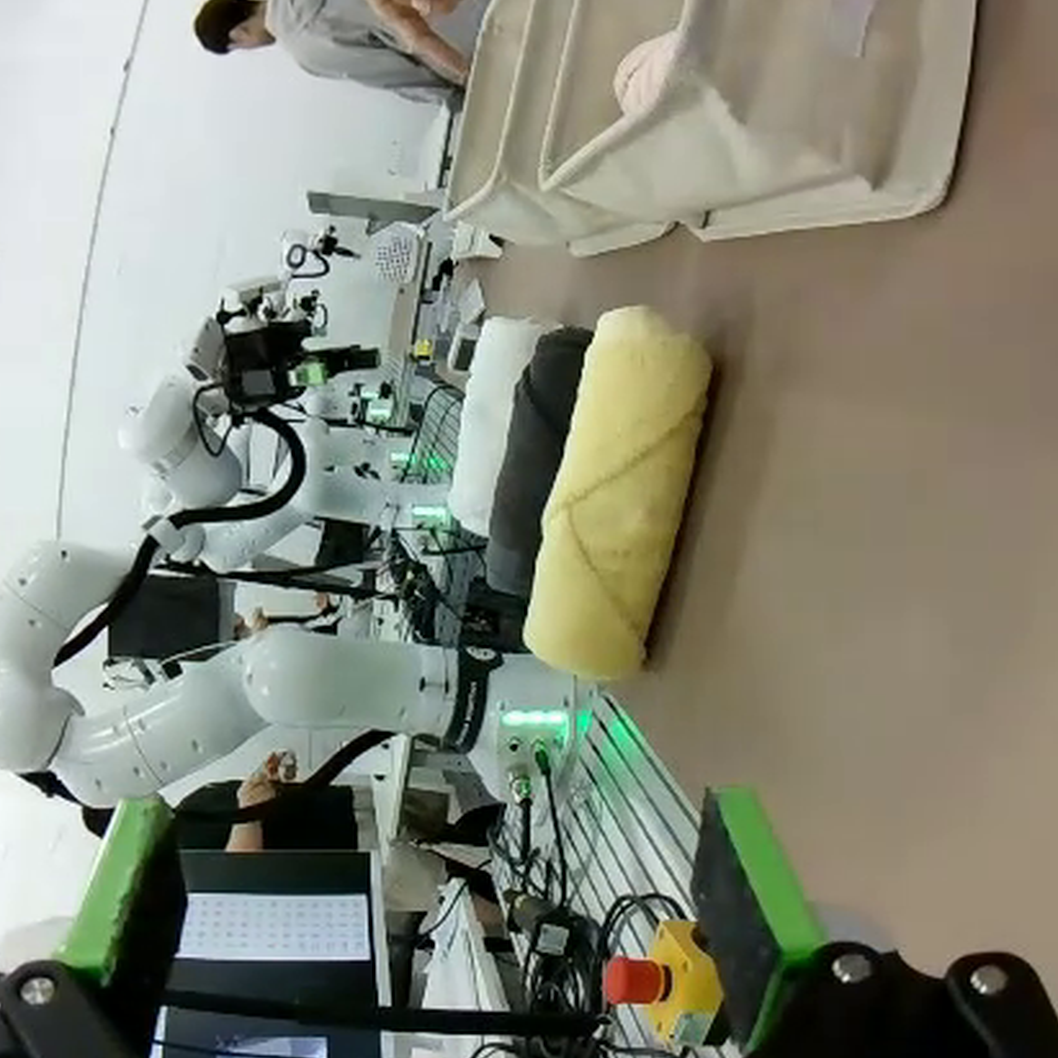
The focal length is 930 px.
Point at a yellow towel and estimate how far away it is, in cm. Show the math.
Position in the image: (621, 485)
Endpoints: (574, 672), (662, 320)
Size in pixels = sqrt((662 - 574)^2 + (672 - 320)^2) = 363 px
Actual size ≈ 22.4 cm
Distance = focal length * actual size / size in pixels = 930 * 22.4 / 363 = 57.4 cm
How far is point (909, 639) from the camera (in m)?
0.337
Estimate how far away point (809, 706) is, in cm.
40.2
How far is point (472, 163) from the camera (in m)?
0.851
